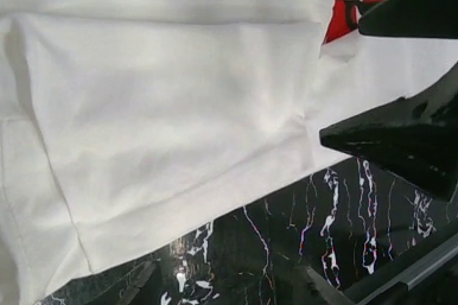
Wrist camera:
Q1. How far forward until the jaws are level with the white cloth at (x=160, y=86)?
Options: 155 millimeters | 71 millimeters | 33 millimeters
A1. 155 millimeters

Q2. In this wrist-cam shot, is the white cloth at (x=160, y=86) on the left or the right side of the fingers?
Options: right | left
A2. left

